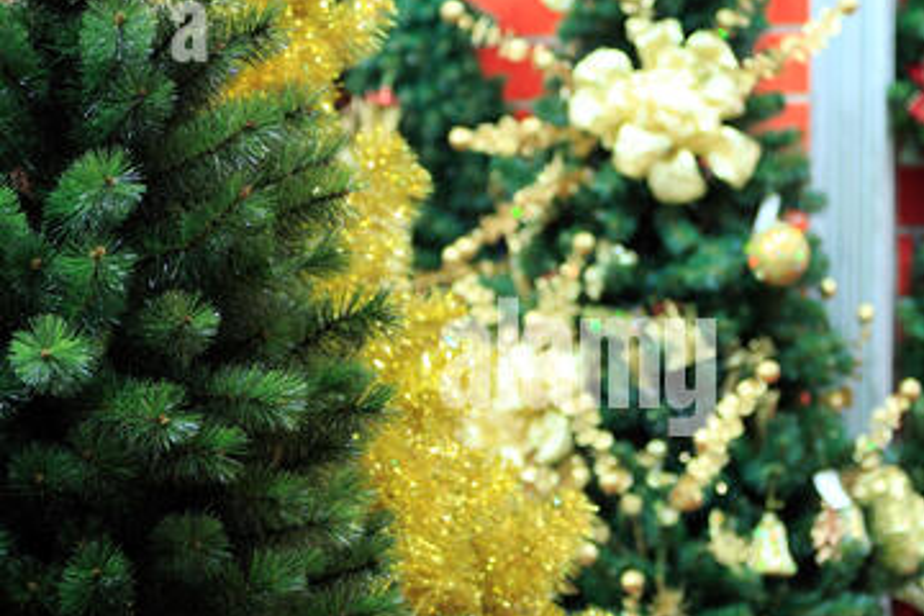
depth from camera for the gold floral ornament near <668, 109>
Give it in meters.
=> 2.480m.
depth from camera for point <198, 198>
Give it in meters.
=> 1.608m.
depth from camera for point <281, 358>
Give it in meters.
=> 1.630m.
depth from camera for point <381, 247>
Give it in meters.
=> 1.871m.
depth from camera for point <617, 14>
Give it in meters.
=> 2.551m.
